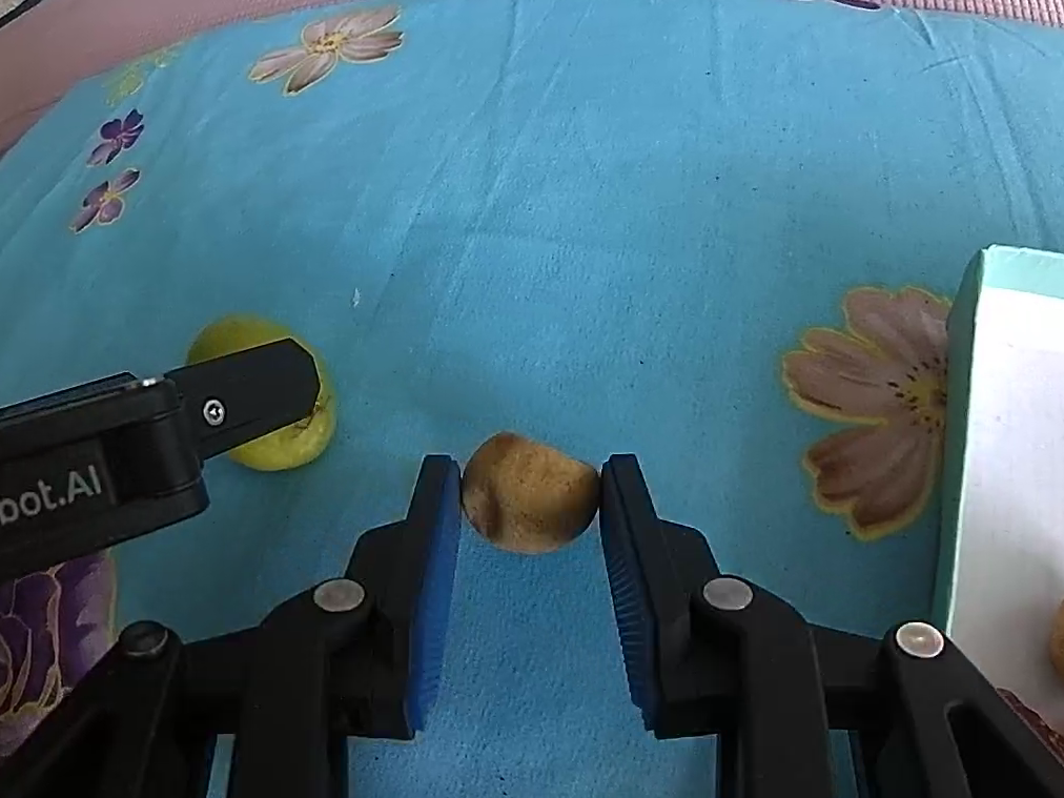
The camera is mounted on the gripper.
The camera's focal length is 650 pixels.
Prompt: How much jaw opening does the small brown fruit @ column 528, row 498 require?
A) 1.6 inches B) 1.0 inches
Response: B)

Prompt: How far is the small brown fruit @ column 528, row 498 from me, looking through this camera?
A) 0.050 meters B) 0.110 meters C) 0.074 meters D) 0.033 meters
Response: B)

